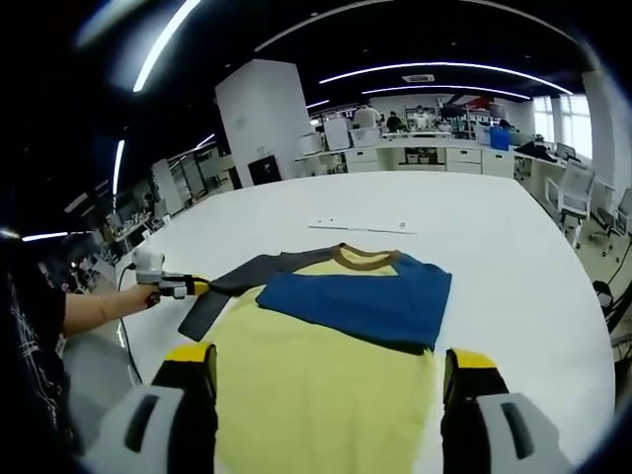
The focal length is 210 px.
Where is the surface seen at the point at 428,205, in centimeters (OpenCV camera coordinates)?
(30.1, -13.7, 55.1)

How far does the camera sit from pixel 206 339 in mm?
297

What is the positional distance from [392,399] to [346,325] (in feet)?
0.407

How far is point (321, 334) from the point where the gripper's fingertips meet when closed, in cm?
15.8

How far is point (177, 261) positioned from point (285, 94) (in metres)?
2.961

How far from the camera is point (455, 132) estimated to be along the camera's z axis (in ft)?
12.337

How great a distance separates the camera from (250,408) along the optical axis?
0.188 m

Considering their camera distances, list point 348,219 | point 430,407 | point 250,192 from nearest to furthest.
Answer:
point 430,407 → point 348,219 → point 250,192

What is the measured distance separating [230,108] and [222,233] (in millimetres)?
2885

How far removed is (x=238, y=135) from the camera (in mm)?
2584

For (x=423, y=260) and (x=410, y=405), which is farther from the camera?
(x=423, y=260)

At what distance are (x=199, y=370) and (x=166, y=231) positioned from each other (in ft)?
4.855

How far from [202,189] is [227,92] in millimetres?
3885

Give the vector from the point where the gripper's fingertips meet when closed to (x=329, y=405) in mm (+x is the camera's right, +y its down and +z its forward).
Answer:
(-8, 112, 56)

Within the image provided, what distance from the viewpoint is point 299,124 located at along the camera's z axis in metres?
2.715

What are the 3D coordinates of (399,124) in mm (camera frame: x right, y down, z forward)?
(1865, -3235, 4333)

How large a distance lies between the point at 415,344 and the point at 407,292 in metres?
0.092

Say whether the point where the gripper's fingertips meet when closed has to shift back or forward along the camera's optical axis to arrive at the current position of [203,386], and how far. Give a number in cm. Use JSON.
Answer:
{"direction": "back", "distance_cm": 6.5}

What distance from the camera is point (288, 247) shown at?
1.672 ft

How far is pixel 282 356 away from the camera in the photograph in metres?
0.252

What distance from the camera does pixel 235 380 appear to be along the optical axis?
225mm

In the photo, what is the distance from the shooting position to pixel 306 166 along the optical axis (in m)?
2.888

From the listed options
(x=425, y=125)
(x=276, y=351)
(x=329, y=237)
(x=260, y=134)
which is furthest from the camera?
(x=425, y=125)

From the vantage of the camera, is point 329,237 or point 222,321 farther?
point 329,237

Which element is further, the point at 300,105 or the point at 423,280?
the point at 300,105

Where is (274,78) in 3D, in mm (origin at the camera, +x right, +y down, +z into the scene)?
(-753, -2524, 2167)

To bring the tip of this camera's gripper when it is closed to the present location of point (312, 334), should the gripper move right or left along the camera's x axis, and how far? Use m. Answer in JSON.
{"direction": "left", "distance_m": 0.030}
